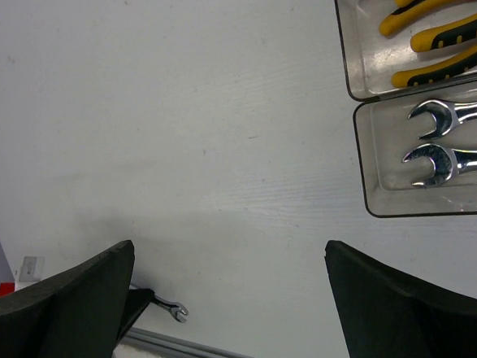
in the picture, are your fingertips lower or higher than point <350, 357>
higher
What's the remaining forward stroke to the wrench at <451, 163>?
9.3 centimeters
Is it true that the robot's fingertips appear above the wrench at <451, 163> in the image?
no
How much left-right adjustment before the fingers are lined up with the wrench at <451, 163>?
16.6 centimeters to the right
